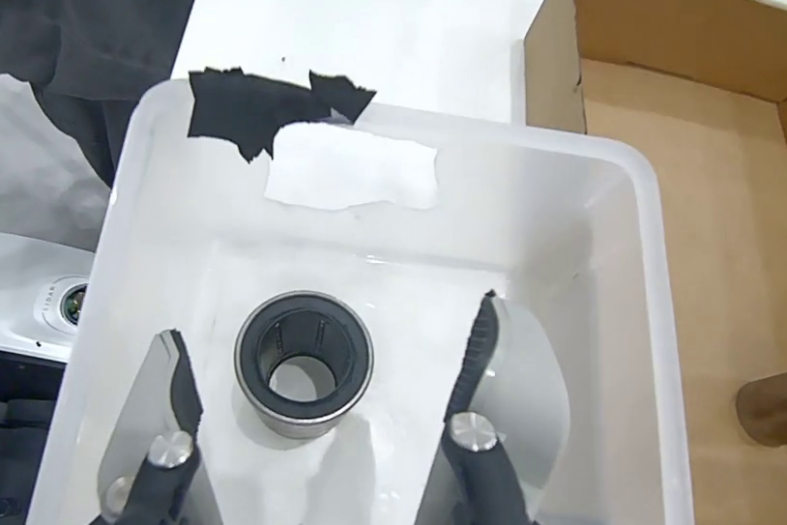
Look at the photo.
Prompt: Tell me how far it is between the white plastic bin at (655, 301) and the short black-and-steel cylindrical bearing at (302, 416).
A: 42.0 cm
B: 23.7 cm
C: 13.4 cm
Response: C

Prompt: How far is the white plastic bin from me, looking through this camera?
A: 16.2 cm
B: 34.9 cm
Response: A

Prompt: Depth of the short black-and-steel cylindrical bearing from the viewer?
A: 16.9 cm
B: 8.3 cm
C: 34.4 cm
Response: A

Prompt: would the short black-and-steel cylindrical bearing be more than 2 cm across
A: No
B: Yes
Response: B

